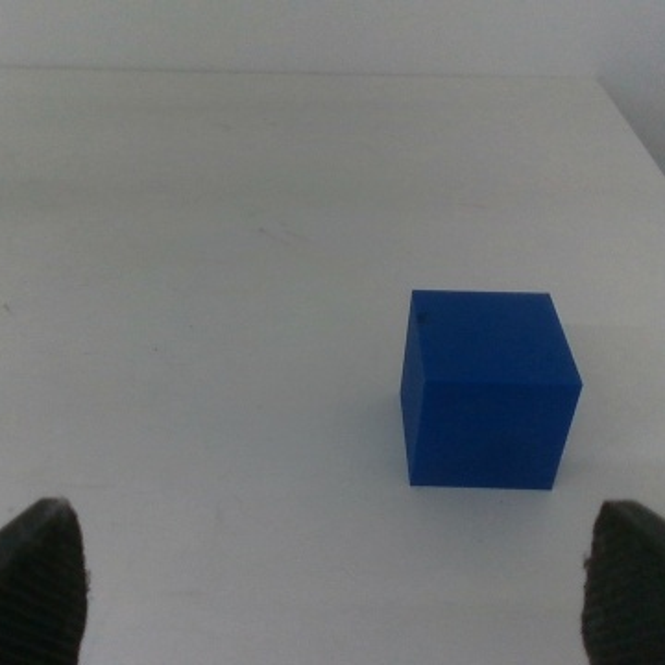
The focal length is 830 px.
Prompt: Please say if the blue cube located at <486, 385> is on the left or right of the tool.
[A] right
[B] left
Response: A

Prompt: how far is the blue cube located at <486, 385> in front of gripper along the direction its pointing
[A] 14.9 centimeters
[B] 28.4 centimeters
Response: A

